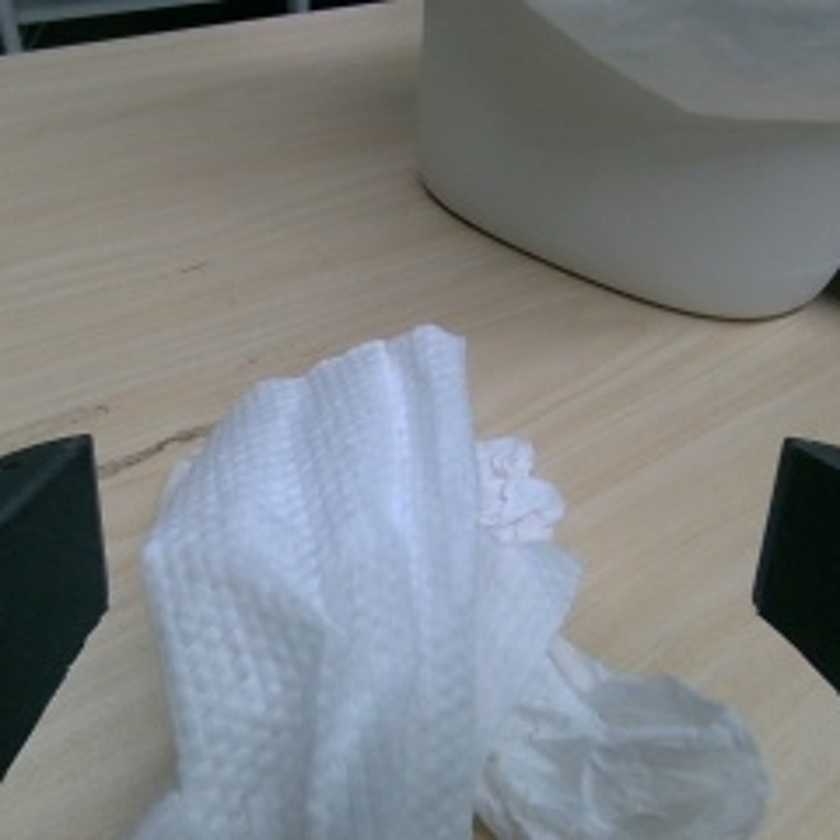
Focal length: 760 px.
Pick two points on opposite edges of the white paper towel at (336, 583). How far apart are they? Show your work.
True size: about 8.4 cm
Edge pixels: (148, 581), (571, 586)
Size in the image = sqrt((571 - 148)^2 + (586 - 581)^2) = 423 px
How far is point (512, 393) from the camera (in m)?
0.241
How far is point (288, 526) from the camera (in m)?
0.140
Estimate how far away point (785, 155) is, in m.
0.222
